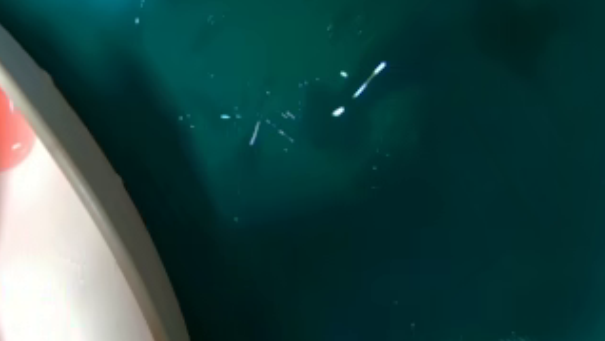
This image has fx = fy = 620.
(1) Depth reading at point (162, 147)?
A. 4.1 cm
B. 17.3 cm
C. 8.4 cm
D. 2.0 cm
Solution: C
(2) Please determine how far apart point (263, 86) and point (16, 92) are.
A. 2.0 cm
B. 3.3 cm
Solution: B
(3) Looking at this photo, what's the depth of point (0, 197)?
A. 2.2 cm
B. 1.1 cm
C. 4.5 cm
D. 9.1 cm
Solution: D
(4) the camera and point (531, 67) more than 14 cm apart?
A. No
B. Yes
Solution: A
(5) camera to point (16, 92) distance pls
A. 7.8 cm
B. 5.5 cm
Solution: A
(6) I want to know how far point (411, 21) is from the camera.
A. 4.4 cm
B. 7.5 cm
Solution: B
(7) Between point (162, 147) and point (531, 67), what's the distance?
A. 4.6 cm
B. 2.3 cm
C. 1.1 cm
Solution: A
